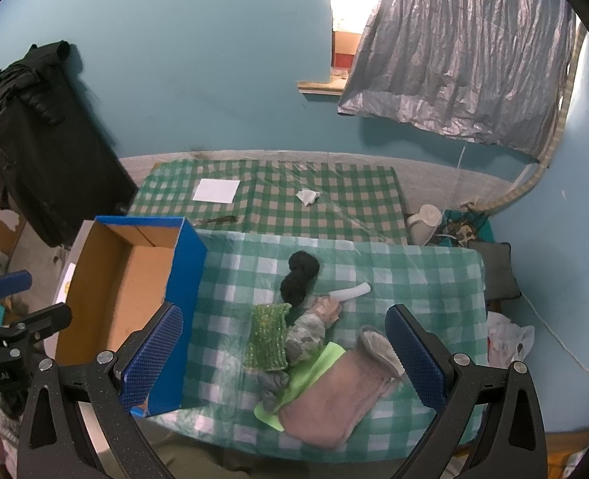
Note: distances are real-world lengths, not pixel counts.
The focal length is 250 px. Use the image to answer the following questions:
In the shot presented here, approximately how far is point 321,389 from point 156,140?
1176 millimetres

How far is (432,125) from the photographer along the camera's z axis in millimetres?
664

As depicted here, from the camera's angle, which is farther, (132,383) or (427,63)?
(427,63)

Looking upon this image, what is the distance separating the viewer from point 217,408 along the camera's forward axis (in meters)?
0.310

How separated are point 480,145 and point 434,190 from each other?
0.343m

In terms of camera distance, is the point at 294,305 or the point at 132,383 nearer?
the point at 132,383

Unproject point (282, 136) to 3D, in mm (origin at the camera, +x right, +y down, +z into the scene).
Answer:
(-46, -411, 923)

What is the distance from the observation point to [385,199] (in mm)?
900

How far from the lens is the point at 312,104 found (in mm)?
773

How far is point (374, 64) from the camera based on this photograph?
1.827 ft

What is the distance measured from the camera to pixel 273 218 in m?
0.884

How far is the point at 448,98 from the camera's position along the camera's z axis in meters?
0.566

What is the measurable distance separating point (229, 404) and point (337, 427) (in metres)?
0.170

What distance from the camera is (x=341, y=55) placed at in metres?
0.661

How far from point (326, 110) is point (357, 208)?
15.04 inches

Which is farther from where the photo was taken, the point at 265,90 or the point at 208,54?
the point at 265,90

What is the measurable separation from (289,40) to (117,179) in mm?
1132

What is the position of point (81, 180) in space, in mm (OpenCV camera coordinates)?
(-1008, -281, 813)

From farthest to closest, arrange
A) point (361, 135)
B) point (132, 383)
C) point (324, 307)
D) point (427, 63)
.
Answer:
1. point (361, 135)
2. point (427, 63)
3. point (324, 307)
4. point (132, 383)

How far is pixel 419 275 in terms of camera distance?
0.411m

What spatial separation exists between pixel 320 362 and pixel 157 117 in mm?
1071

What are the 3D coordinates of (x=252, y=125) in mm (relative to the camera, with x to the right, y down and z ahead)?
(-161, -448, 882)

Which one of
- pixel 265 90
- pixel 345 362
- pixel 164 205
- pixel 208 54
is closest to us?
pixel 345 362
